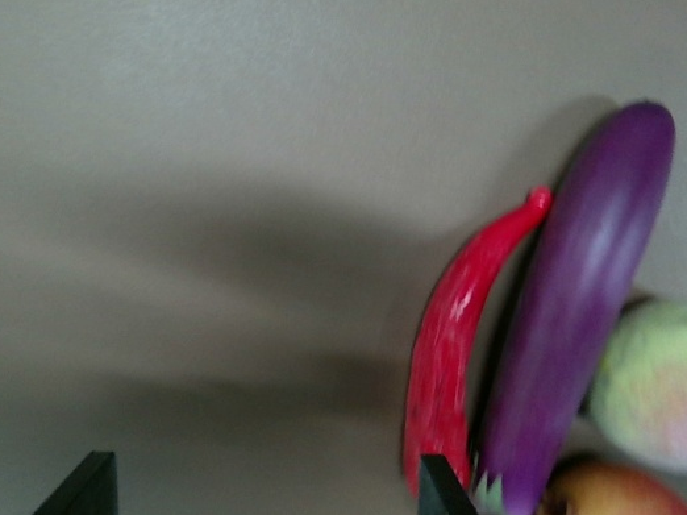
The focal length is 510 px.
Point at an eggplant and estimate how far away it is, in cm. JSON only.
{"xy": [596, 229], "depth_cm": 19.8}
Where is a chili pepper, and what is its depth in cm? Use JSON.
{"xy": [436, 420], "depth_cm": 23.8}
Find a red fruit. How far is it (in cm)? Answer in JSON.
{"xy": [596, 503], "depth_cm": 23.2}
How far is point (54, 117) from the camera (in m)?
0.21
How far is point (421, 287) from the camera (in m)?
0.24
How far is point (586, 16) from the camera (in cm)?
21.7
